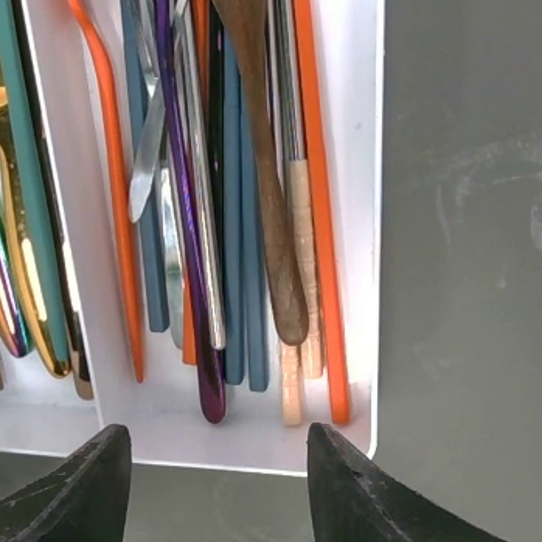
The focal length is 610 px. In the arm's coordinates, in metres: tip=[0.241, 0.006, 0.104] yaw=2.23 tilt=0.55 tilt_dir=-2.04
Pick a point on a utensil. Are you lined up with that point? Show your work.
Utensil: at (241, 6)
Where the gripper would land: (274, 331)
Offset right in the picture ≈ -0.013 m
Offset up in the picture ≈ 0.102 m
Picture right, in the arm's axes = (cos(yaw), sin(yaw)) = (cos(2.23), sin(2.23)) = (-0.612, 0.790)
Picture up, in the arm's axes = (-sin(yaw), cos(yaw)) = (-0.790, -0.612)
Move = offset right * picture right + offset up * picture up = -0.013 * (-0.612, 0.790) + 0.102 * (-0.790, -0.612) = (-0.073, -0.073) m
Goal = tip + move = (0.241, 0.006) + (-0.073, -0.073) = (0.168, -0.067) m
Length of the move = sqrt((-0.073)^2 + (-0.073)^2) = 0.103 m
Lined up (within 0.02 m)? 0.103 >= 0.02, so no
